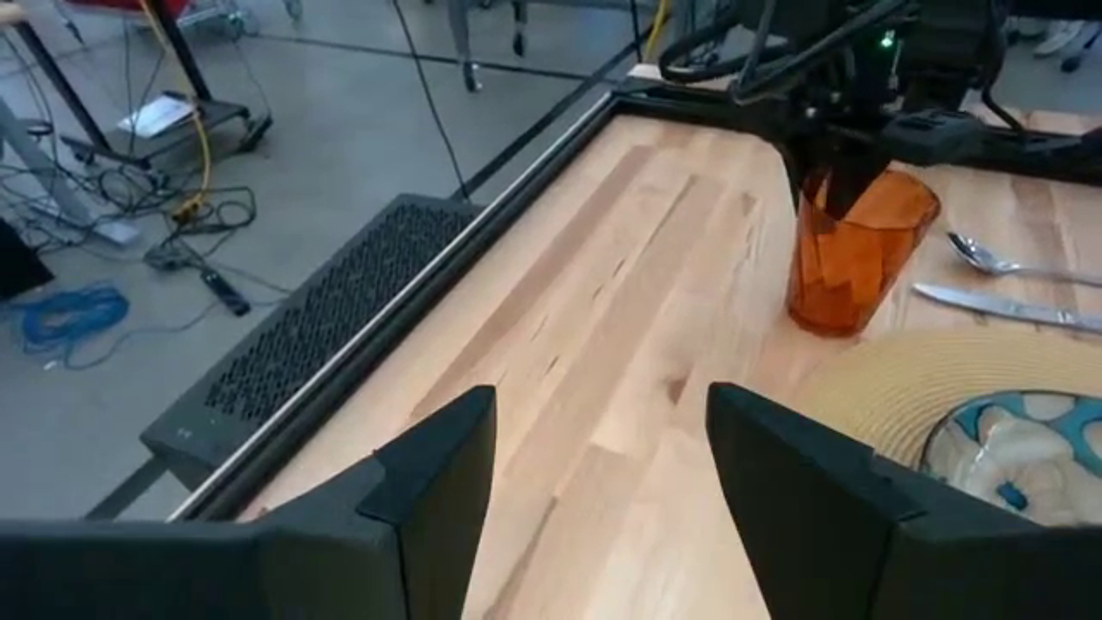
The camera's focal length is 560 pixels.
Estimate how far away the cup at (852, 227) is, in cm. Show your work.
Actual span ~ 13.0 cm
Edges: (793, 319), (889, 171)
Span in pixels = sqrt((889 - 793)**2 + (319 - 171)**2) = 176 px
Depth = focal length * actual span / span in pixels = 560 * 13.0 / 176 = 41.4 cm
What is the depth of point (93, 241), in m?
2.11
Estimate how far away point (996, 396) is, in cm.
36.7
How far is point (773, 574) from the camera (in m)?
0.08
